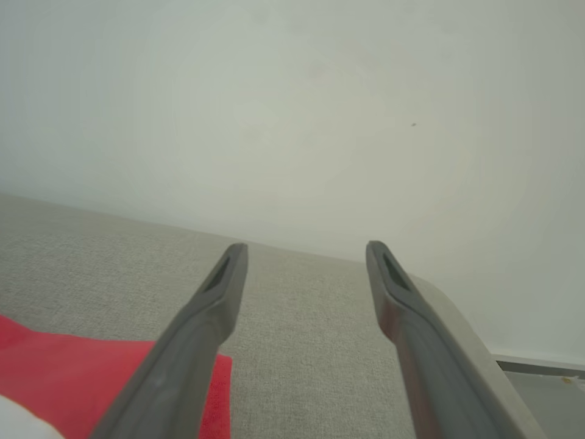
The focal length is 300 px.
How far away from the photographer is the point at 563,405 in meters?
0.652

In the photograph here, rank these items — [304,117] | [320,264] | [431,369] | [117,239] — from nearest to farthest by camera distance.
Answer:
[431,369], [117,239], [320,264], [304,117]

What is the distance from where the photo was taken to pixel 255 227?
565 mm

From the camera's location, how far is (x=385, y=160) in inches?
20.17

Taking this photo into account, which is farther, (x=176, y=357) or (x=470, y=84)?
(x=470, y=84)

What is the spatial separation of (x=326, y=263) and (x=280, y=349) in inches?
7.41

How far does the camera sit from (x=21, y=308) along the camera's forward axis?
0.238 m

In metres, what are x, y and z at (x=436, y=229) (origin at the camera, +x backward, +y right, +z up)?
(-0.561, 0.283, -0.019)

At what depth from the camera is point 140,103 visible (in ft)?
1.595

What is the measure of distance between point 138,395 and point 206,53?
0.494 metres

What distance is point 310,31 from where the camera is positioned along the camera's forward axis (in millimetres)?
445

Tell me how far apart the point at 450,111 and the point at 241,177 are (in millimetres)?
365

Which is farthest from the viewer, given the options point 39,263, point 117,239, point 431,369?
point 117,239

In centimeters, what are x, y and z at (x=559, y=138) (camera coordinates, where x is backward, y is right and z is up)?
(-49.1, 47.3, 14.6)

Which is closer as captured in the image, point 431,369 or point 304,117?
point 431,369

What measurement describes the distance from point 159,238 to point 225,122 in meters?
0.220

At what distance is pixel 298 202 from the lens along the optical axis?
0.544 m

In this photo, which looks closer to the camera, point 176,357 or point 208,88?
point 176,357

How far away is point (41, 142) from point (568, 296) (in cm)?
110.6

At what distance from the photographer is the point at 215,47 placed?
45.5 centimetres

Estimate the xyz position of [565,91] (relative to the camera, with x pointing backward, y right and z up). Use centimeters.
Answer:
(-46.2, 45.5, 21.5)

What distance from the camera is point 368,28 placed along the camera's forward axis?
0.442 metres

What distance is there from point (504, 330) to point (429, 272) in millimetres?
287
